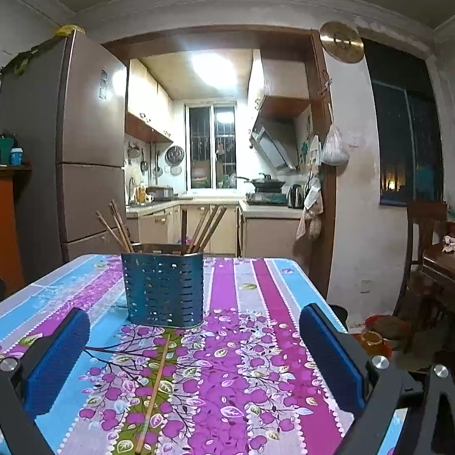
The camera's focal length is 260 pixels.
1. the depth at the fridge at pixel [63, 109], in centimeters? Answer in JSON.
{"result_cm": 89.5}
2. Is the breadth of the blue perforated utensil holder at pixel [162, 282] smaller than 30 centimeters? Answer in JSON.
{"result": true}
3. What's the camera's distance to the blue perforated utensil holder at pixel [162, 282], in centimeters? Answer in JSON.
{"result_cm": 42.4}
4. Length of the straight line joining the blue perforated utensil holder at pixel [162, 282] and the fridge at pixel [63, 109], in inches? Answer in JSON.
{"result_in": 37.1}
